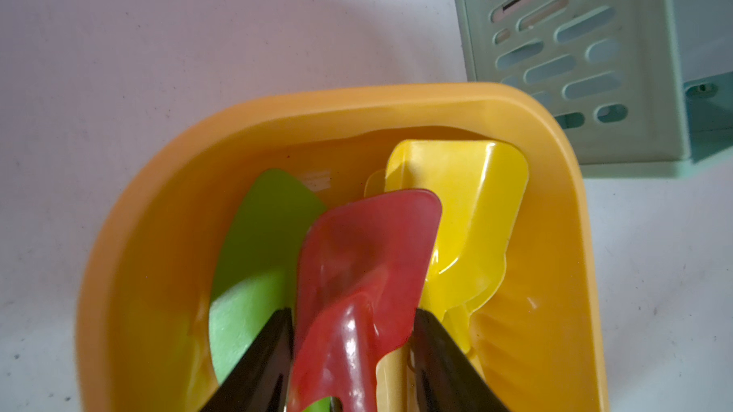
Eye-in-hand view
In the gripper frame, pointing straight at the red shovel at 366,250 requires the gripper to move up.
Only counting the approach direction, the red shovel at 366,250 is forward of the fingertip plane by 0.009 m.
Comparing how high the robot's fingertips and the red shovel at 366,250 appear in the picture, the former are lower.
